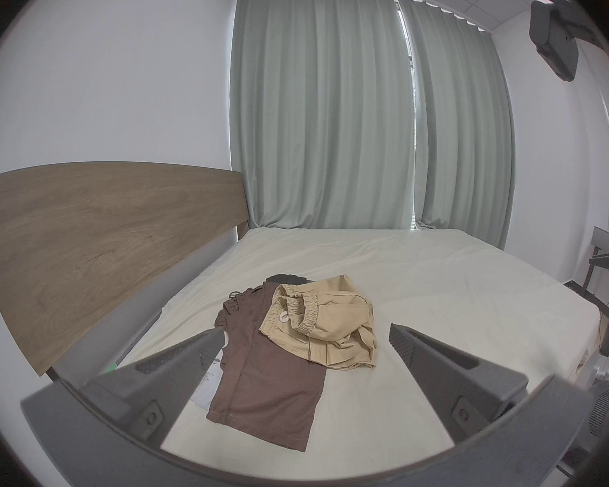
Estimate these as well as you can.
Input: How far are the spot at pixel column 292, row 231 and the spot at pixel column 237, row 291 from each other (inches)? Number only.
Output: 34.1
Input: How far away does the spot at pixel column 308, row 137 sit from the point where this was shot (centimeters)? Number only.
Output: 127.0
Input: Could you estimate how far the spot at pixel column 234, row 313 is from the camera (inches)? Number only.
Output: 17.5
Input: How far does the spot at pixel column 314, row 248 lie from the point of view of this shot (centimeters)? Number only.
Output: 102.8
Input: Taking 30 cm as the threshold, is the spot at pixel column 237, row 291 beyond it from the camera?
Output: yes
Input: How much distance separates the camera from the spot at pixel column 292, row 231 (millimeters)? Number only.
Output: 1407
